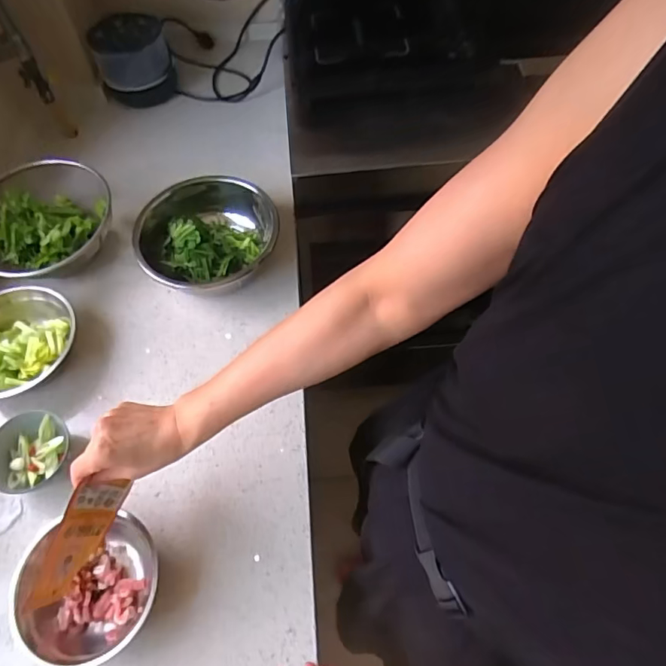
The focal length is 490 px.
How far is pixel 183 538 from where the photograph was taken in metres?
0.628

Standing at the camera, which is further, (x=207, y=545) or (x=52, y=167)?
(x=52, y=167)

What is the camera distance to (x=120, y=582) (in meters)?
0.588

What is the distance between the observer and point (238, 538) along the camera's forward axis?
634 millimetres

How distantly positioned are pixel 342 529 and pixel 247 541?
33.11 inches

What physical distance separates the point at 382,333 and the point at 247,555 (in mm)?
368

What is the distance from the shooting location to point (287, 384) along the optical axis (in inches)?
18.50

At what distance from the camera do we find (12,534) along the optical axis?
630mm

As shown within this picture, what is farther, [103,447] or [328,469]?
[328,469]

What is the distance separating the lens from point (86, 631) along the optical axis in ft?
1.868

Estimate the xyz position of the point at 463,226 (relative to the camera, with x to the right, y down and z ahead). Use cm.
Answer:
(8.6, -7.2, 34.1)

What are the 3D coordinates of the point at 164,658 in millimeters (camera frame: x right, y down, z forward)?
(-197, 377, 558)

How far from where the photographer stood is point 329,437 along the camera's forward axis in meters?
1.494

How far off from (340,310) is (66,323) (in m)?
0.541

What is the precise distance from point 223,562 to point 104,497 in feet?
0.587

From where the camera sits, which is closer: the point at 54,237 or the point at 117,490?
the point at 117,490

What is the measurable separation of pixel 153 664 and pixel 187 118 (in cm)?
98.7

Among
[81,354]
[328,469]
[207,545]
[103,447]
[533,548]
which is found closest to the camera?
[533,548]

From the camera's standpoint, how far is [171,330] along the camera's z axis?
785mm

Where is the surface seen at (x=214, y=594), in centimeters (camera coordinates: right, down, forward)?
(-14.9, 32.2, 59.8)

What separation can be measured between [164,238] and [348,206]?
0.349 meters

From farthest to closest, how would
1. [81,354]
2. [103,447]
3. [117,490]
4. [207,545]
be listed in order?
[81,354], [207,545], [117,490], [103,447]

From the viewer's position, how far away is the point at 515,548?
284 millimetres
